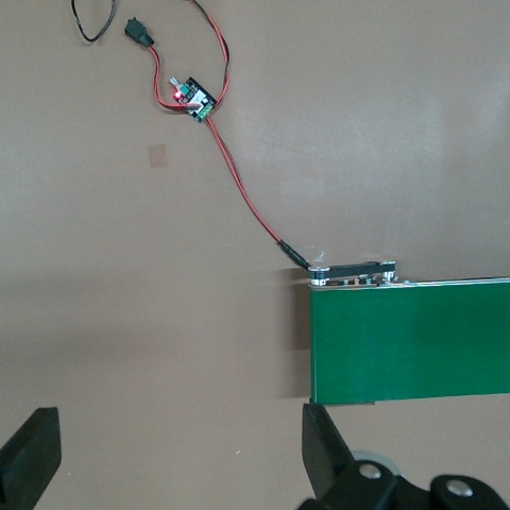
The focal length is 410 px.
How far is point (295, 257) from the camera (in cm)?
56.6
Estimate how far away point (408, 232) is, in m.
0.569
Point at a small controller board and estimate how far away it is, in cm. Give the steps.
Position in the image: (190, 92)
Endpoints: (171, 77), (209, 113)
Apparent size = √((209 - 171)² + (113 - 77)²) = 52 px
True size ≈ 6.7 cm
Distance from the camera = focal length × true size / apparent size = 410 × 6.7 / 52 = 52.8 cm
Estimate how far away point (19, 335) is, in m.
0.570
